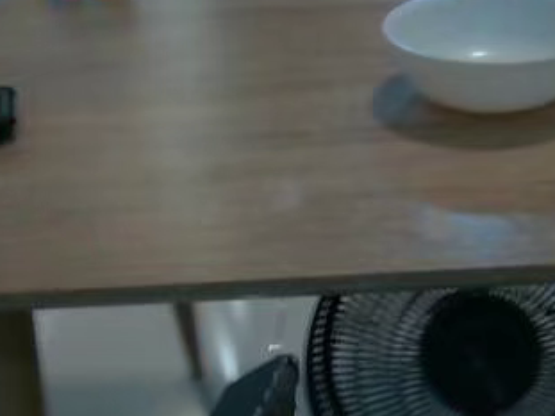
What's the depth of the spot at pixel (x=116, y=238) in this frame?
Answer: approx. 452 millimeters
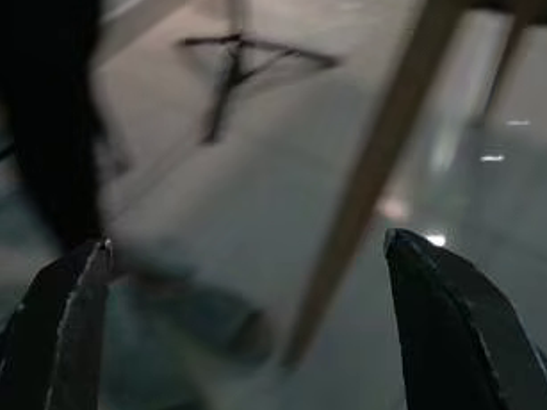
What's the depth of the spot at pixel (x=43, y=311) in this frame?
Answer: approx. 86 millimeters
